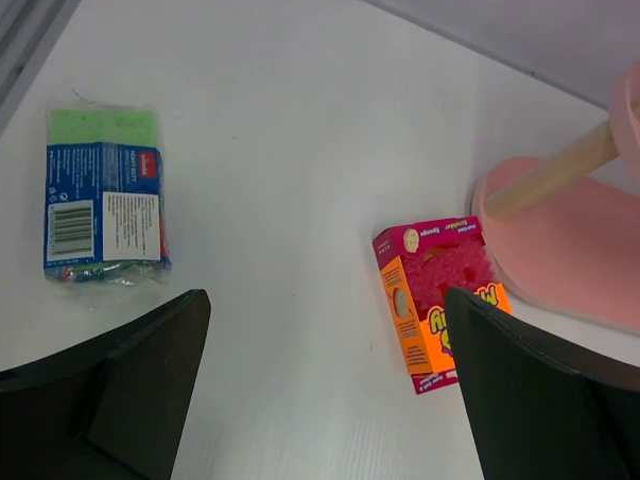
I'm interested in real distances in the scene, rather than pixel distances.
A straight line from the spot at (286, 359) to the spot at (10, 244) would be 0.233 meters long.
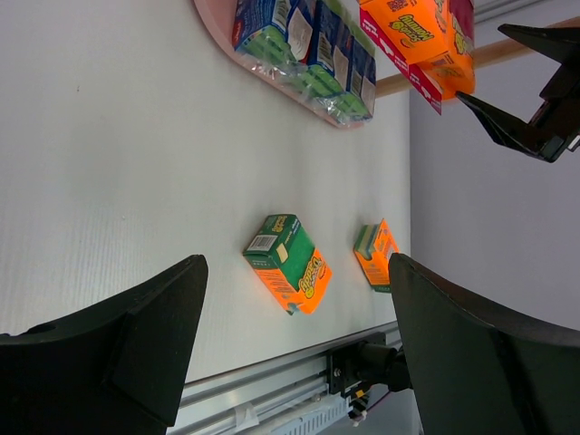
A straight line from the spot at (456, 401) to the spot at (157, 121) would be 0.351 meters long.
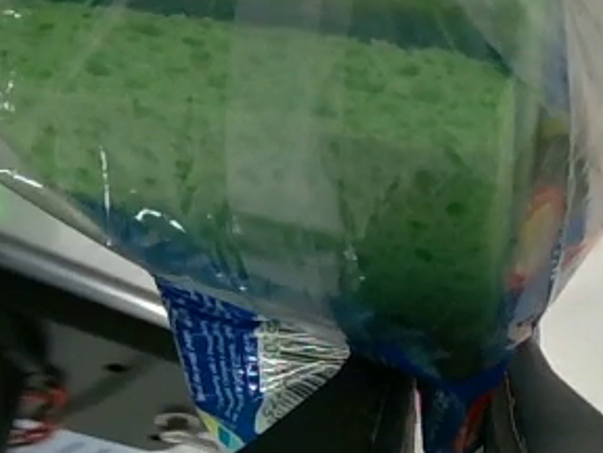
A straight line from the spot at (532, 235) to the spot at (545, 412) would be 0.030 meters long.
